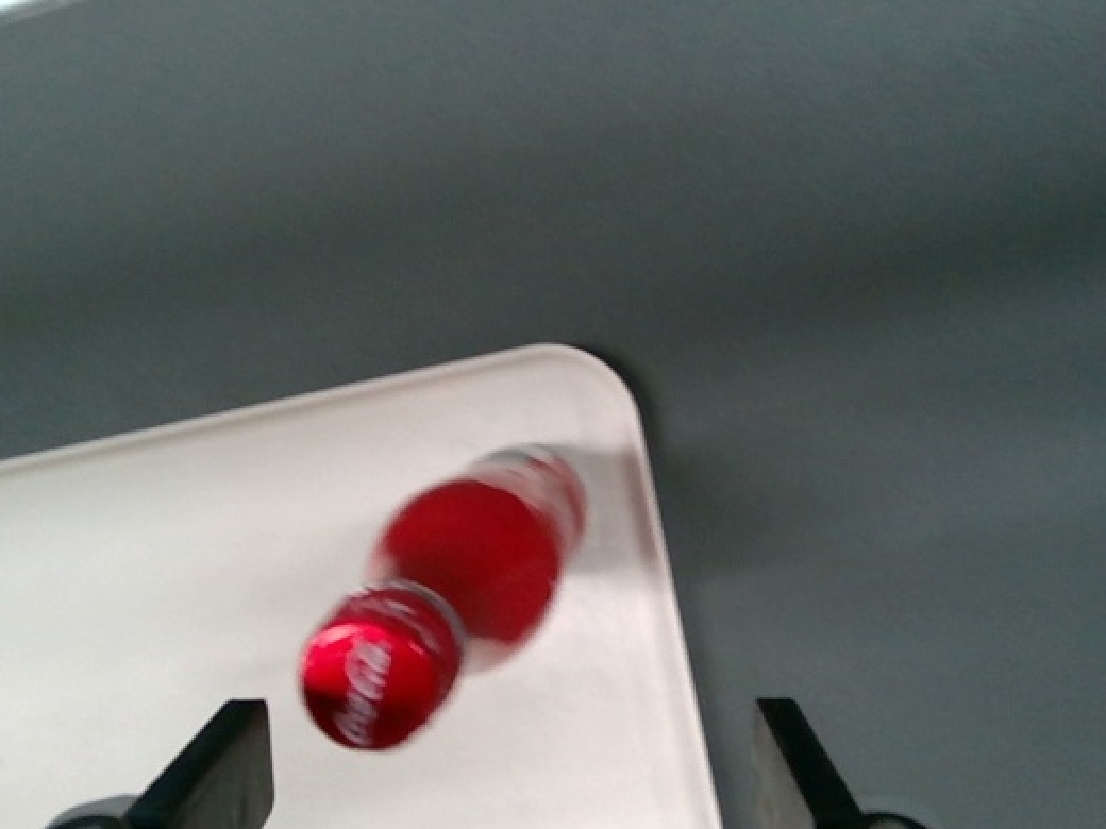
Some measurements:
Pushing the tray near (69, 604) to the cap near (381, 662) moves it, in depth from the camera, closer
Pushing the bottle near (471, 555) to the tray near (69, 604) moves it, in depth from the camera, farther
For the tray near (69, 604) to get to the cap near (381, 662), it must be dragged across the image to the right.
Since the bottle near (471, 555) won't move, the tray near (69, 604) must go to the right in the image to meet it.
